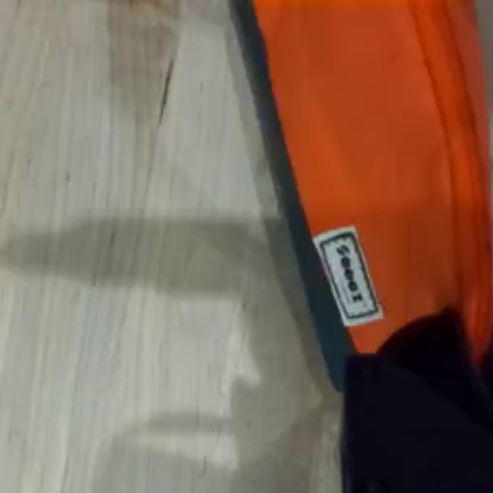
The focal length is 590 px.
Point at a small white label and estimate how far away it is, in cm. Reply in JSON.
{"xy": [339, 246], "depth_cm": 22.0}
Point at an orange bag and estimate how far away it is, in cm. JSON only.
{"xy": [371, 62], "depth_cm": 20.2}
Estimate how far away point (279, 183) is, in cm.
27.2
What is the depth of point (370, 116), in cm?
20.6
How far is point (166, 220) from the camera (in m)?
0.264
